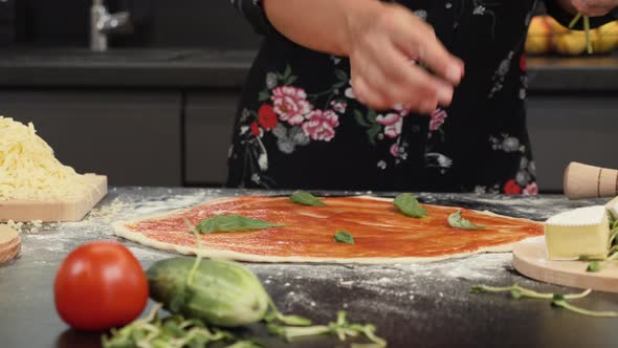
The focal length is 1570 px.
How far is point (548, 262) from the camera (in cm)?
138.9
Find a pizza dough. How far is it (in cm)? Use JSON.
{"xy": [319, 231], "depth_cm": 156.8}
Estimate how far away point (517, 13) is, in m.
1.926
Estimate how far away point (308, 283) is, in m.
1.347
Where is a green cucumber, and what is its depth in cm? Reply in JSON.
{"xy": [208, 290], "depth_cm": 117.4}
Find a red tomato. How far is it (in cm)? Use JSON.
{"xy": [100, 286], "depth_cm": 117.1}
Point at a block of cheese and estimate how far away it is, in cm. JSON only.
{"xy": [578, 234], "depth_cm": 138.5}
